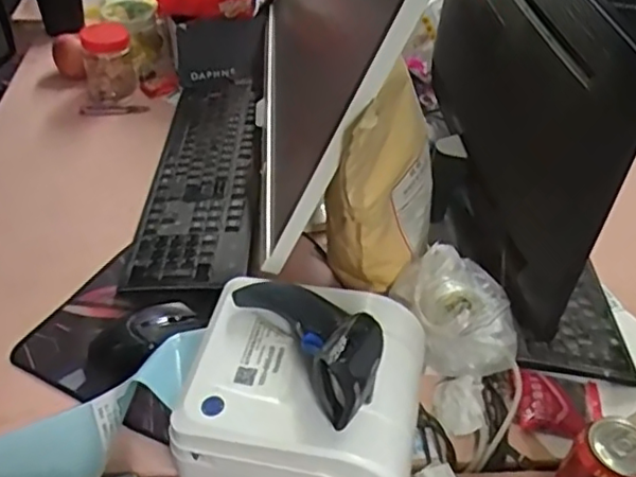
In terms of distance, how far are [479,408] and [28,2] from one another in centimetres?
132.0

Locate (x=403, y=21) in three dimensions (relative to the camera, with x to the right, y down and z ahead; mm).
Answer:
(63, -160, 489)

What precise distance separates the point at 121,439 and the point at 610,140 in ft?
1.640

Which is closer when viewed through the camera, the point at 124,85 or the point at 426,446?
the point at 426,446

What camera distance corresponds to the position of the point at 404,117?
0.658m

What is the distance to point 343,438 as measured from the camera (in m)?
0.506

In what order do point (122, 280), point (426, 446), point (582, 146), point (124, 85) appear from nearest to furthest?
point (582, 146), point (426, 446), point (122, 280), point (124, 85)

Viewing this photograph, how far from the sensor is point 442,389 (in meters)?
0.693

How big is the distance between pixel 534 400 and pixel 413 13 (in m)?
0.402

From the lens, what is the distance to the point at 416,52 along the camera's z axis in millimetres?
1130

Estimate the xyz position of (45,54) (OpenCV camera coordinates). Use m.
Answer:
(-0.464, -0.312, 1.128)

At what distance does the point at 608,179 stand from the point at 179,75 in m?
0.756

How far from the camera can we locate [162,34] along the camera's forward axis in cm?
114.8

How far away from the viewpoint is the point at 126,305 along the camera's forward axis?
2.443ft

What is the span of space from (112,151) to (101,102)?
7.78 inches

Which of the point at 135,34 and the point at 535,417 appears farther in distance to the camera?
the point at 135,34

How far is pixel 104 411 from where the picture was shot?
0.644m

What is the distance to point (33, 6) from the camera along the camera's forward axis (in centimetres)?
145.4

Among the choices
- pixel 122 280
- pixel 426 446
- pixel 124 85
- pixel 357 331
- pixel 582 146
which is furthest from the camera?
pixel 124 85

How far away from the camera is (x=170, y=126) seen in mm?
1034

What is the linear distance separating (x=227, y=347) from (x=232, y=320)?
0.030 metres

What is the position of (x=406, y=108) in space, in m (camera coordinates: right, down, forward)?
(0.088, -0.129, 0.658)

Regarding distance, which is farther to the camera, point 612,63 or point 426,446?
point 426,446
